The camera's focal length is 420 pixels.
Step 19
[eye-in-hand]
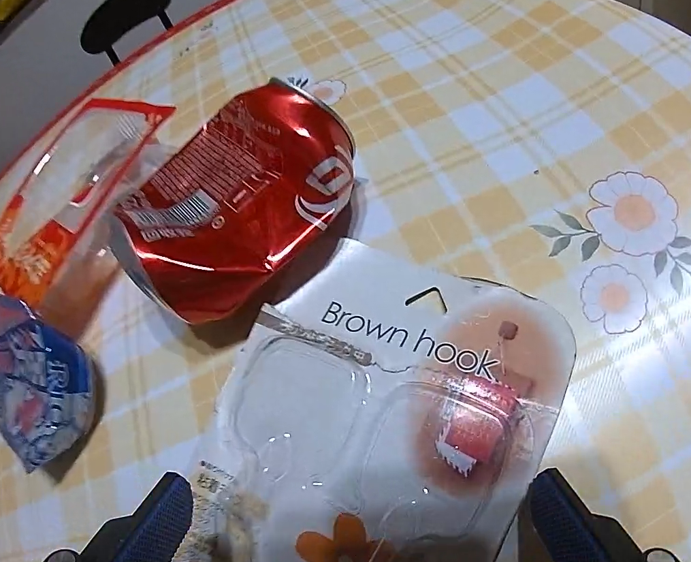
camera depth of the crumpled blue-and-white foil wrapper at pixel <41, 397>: 160 mm
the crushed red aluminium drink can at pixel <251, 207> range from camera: 160 mm
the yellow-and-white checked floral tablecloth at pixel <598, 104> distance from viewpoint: 160 mm
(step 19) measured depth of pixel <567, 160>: 160 mm
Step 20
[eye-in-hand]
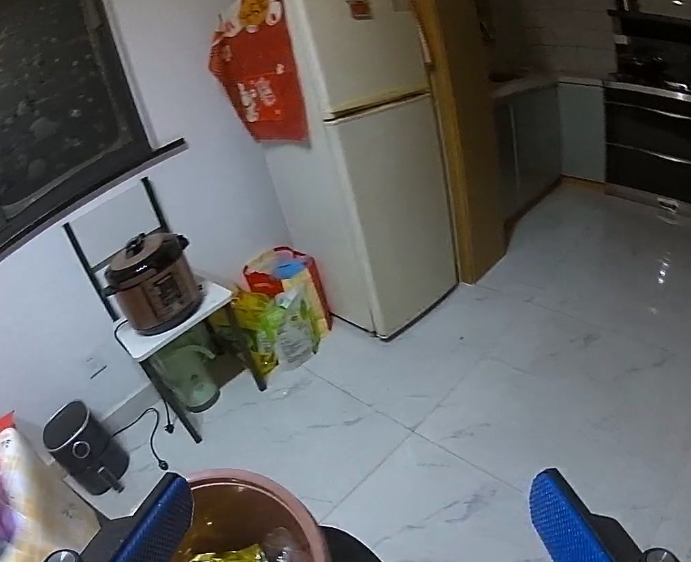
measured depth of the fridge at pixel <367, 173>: 1341 mm
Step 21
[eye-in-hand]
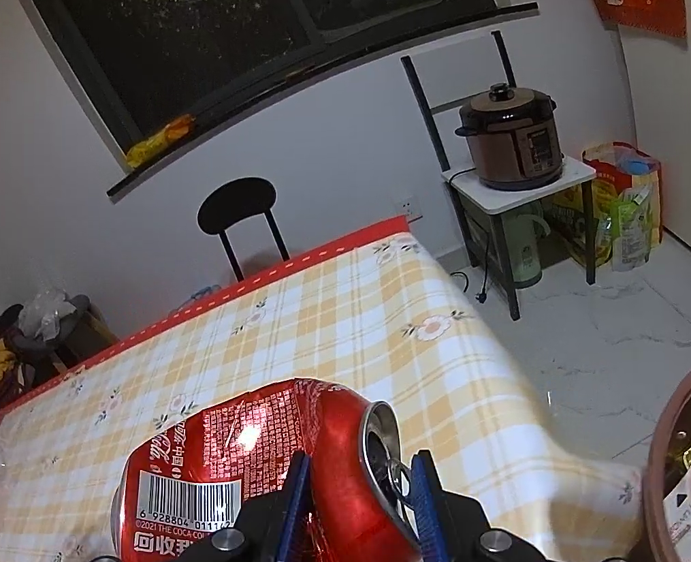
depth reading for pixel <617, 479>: 216 mm
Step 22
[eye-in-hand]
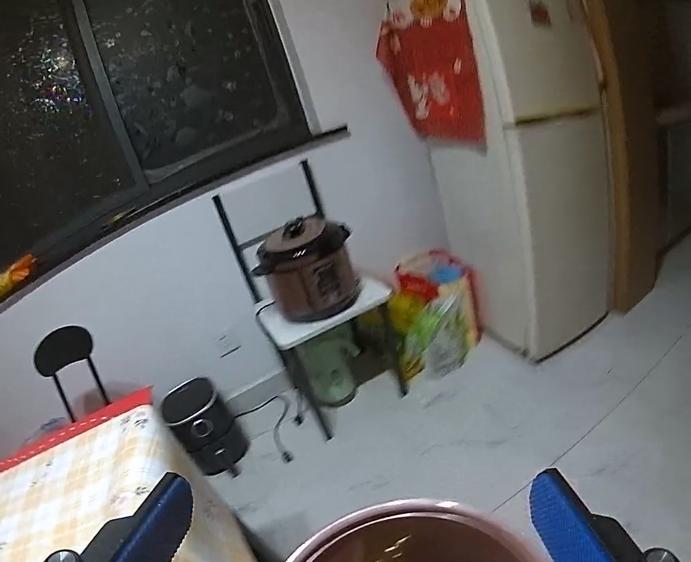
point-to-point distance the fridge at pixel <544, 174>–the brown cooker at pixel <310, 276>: 780 mm
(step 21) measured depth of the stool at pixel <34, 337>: 1170 mm
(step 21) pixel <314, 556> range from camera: 90 mm
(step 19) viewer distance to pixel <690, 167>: 127 mm
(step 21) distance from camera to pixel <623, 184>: 1231 mm
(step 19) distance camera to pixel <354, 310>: 160 mm
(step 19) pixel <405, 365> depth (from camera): 144 mm
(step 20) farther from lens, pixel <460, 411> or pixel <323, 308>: pixel <323, 308>
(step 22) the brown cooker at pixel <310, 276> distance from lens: 1202 mm
